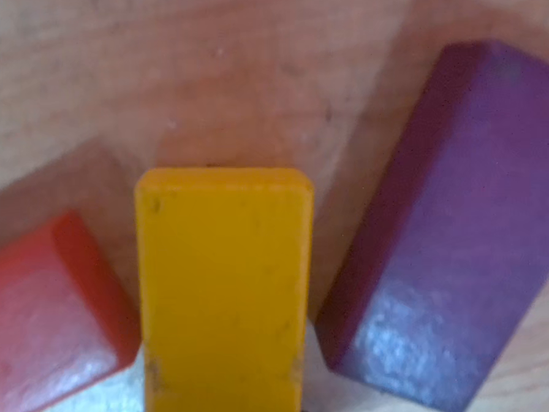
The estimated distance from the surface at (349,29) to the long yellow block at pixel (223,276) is 4.9cm.
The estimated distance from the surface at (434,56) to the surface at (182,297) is 6.3cm.
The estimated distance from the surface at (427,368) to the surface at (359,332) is 1.5cm.
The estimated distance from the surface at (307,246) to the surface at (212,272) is 1.7cm.
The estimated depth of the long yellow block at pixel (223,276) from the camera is 7.1cm.
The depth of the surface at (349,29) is 8.0cm.
